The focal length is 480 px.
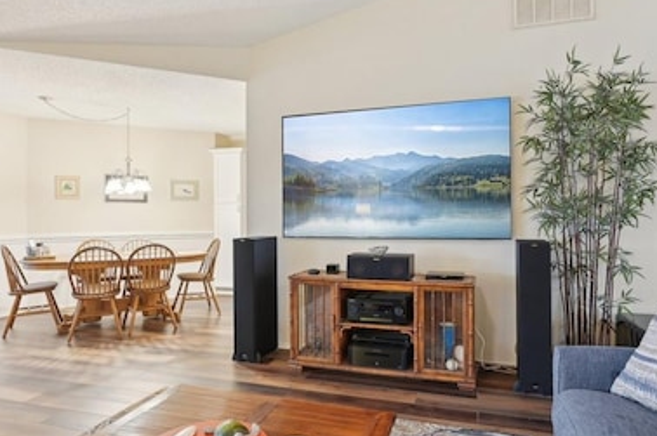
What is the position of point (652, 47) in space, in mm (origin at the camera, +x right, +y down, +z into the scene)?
(2153, -1132, 3163)

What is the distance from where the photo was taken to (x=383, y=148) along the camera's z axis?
375 centimetres

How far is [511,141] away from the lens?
3411 millimetres

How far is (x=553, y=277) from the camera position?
3.34 meters

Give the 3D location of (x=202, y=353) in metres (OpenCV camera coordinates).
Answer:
(-1.08, 1.16, 4.17)

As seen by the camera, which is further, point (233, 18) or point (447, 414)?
point (233, 18)

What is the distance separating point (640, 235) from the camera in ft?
10.5

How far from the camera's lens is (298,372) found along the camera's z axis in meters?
3.61

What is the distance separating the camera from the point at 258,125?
4207mm

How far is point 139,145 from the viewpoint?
6868 millimetres

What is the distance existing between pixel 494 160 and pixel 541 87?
60 centimetres

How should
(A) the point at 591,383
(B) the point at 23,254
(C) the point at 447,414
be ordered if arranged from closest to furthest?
(A) the point at 591,383 < (C) the point at 447,414 < (B) the point at 23,254

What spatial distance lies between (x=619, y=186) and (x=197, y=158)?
5.71 m

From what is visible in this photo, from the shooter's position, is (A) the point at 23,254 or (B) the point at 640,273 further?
(A) the point at 23,254

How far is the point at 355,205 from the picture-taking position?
385cm

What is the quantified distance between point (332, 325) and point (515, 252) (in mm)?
1404

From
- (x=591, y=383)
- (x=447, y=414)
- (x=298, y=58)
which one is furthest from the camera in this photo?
(x=298, y=58)

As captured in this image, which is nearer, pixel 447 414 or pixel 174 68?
pixel 447 414

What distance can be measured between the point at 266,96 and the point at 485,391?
2872mm

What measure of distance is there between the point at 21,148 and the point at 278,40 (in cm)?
408

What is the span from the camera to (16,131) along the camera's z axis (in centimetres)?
609

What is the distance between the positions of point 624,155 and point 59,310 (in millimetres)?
5742

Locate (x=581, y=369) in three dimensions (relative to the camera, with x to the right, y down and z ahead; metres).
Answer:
(1.10, 0.65, 2.09)
